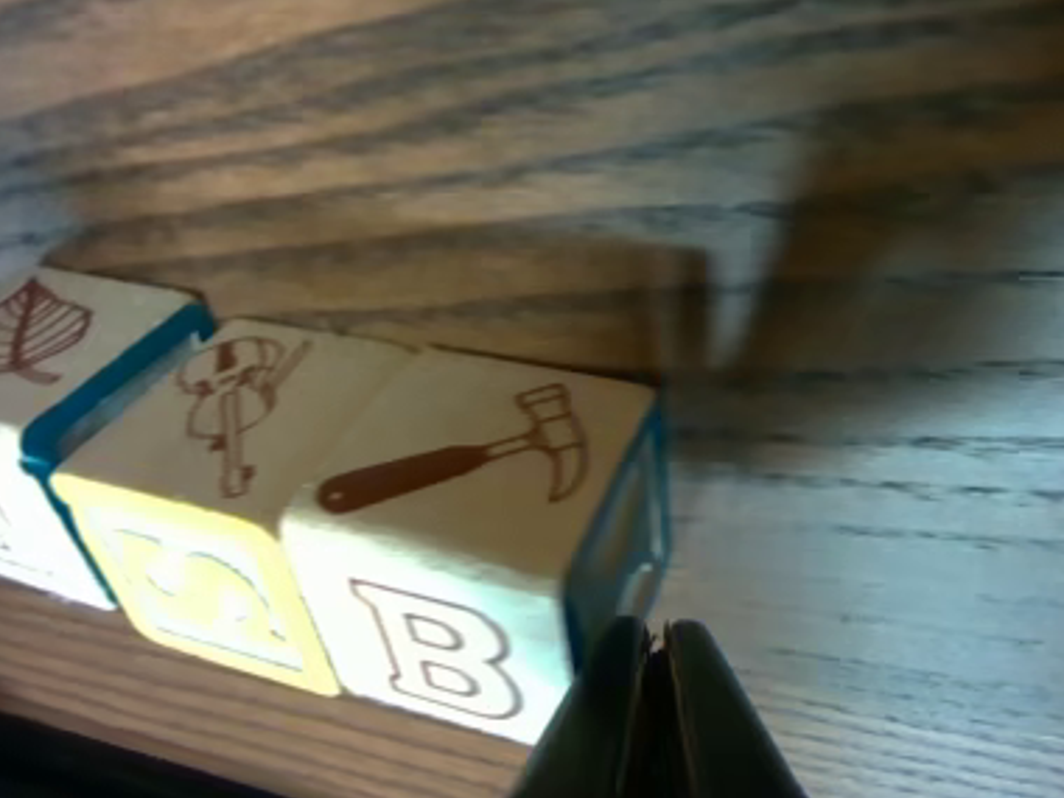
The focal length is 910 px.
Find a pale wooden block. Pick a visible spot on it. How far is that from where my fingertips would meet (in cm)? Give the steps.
Where the fingertips would meet: pixel (651, 668), depth ≈ 9.5 cm
Pale wooden block: pixel (177, 483), depth ≈ 9.5 cm
Forward = object depth - fingertip depth = 9.5 - 9.5 = 0.0 cm
Right of the fingertips ≈ -5.0 cm
Down from the fingertips ≈ -1.9 cm
Straight-line distance = √(forward² + right² + down²) = √(0.0² + (-5.0)² + (-1.9)²) = 5.3 cm
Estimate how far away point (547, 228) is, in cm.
9.5
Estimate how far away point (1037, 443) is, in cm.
9.1
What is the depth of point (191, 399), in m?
0.10
